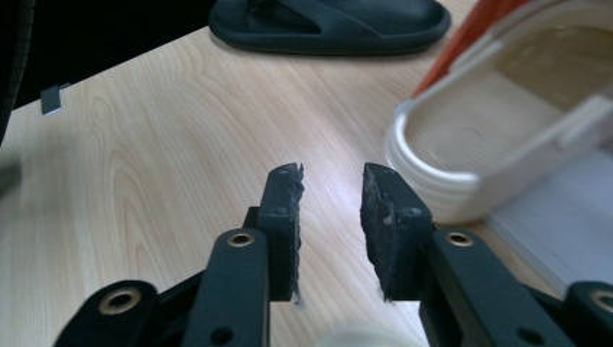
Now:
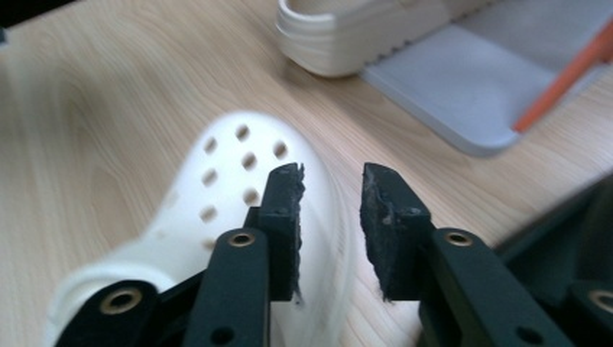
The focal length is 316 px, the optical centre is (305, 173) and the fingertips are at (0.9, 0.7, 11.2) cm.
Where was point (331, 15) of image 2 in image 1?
[475, 174]
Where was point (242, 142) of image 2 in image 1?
out of view
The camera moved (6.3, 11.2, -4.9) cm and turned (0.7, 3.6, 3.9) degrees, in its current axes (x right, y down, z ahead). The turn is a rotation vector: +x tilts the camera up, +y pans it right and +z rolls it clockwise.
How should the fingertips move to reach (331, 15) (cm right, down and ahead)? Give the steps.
Match in image 1: (475, 174)
Lens distortion: small
With the camera's turn undone = (475, 174) rotated by (-0.7, -3.6, -3.9) degrees = (450, 167)
Parallax in y = 167 - 15 = 152 px
Pixels from centre = 167 - 173 = -6 px
Depth = (focal length × move down - pixels from centre × move ahead) / parallax = (316 × 11.2 - (-6) × (-4.9)) / 152 = (3539.2 - 29.4) / 152 = 3509.8 / 152 = 23.1 cm
Right of the camera ≈ 1.9 cm
Down from the camera ≈ -11.7 cm
From the fingertips = (right, down, depth) - fingertips = (1.9, -11.7, 23.1) - (0.9, 0.7, 11.2) = (1.0, -12.4, 11.9) cm
If I closed now, would that point be between the fingertips? no
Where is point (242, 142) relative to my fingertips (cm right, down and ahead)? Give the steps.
Match in image 1: out of view, so can't triangulate
Depth ≈ 16.9 cm
Right of the camera = (x - centre x) × depth / focal length = (242 - 305) × 16.9 / 316 = -3.4 cm
Down from the camera = (y - centre y) × depth / focal length = (142 - 173) × 16.9 / 316 = -1.7 cm
From the fingertips = (right, down, depth) - fingertips = (-3.4, -1.7, 16.9) - (0.9, 0.7, 11.2) = (-4.3, -2.4, 5.7) cm
If I closed now, would that point be between the fingertips? no
